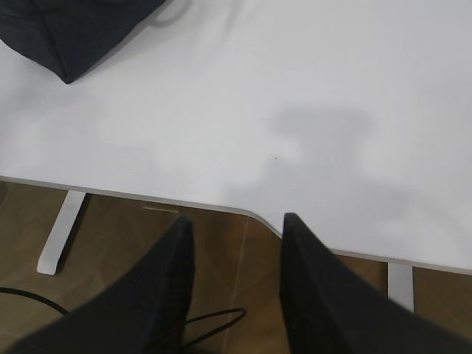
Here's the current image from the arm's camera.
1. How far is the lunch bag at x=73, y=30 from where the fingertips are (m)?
0.373 metres
